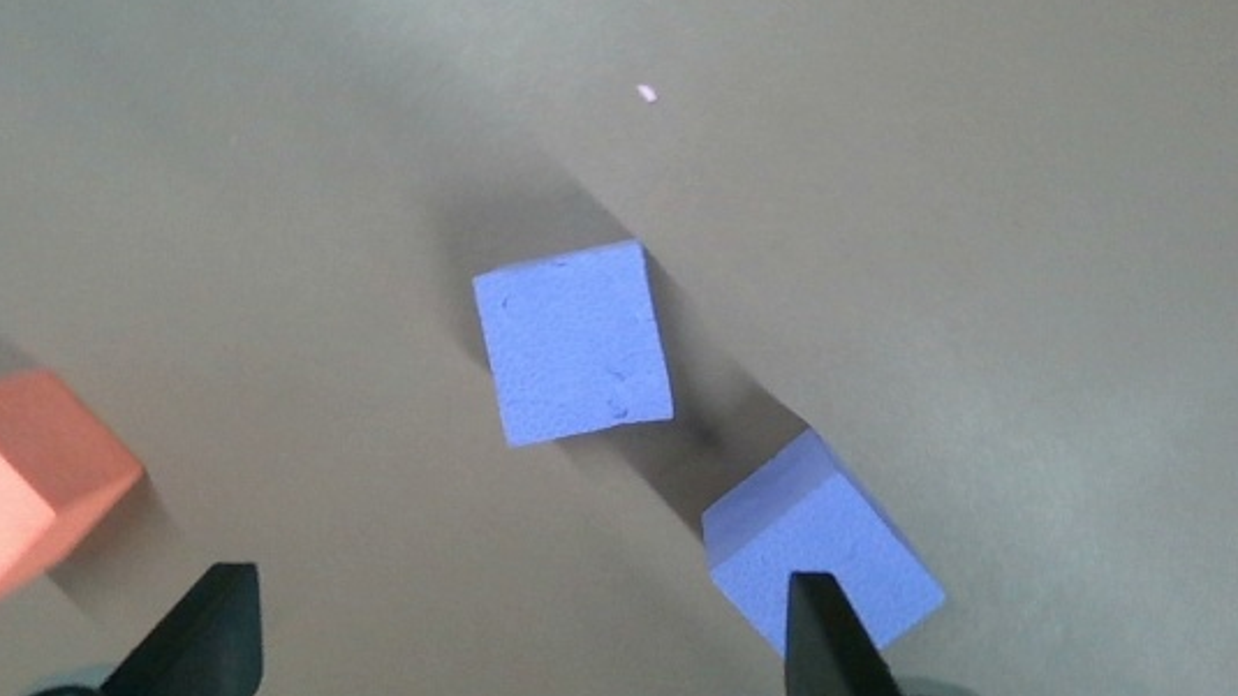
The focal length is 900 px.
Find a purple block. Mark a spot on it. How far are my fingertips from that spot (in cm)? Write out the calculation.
Where the fingertips would meet: pixel (524, 617), depth ≈ 16.4 cm
Purple block: pixel (822, 539), depth ≈ 30.7 cm
Ahead = object depth - fingertip depth = 30.7 - 16.4 = 14.3 cm
Right of the fingertips ≈ 9.3 cm
Down from the fingertips ≈ 2.8 cm
Distance = sqrt(ahead^2 + right^2 + down^2) = sqrt(14.3^2 + 9.3^2 + 2.8^2) = 17.3 cm
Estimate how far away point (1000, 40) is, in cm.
34.6
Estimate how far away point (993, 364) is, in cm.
35.7
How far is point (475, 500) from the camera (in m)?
0.378
